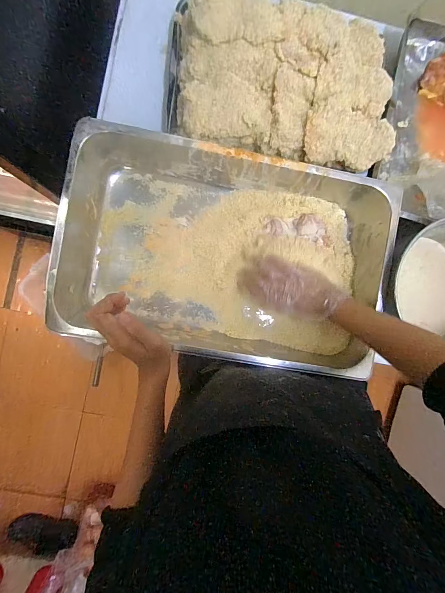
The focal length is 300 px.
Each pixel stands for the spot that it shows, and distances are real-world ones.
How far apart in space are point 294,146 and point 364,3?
1.405ft

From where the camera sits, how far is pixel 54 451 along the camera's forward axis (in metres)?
1.415

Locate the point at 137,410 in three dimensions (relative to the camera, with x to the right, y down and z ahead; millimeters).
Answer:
(-127, 170, 449)

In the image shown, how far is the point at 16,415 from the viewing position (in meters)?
1.391

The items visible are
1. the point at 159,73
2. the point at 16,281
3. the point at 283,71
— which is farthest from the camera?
the point at 16,281

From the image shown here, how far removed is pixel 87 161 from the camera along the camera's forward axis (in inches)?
18.26

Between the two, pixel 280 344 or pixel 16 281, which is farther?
pixel 16 281

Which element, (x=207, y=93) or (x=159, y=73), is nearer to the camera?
(x=207, y=93)

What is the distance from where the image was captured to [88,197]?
1.635 ft

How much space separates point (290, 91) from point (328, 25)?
5.21 inches

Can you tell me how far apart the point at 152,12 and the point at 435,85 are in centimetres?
56.5

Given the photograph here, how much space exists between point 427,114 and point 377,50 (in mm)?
190

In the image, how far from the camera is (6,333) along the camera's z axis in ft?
4.384

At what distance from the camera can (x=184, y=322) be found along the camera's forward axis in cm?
56.1

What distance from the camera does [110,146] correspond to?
0.487 m

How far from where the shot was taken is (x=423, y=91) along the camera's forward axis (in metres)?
0.598

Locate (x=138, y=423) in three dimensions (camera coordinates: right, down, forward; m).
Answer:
(-0.124, 0.188, 0.445)

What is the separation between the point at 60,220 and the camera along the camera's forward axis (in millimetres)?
448

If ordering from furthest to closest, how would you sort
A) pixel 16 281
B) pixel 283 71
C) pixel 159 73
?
pixel 16 281
pixel 159 73
pixel 283 71

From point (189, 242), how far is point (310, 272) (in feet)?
0.740

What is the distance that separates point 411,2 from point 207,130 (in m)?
0.545

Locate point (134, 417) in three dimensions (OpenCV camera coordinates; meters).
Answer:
(-0.130, 0.180, 0.447)

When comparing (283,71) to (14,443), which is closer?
(283,71)
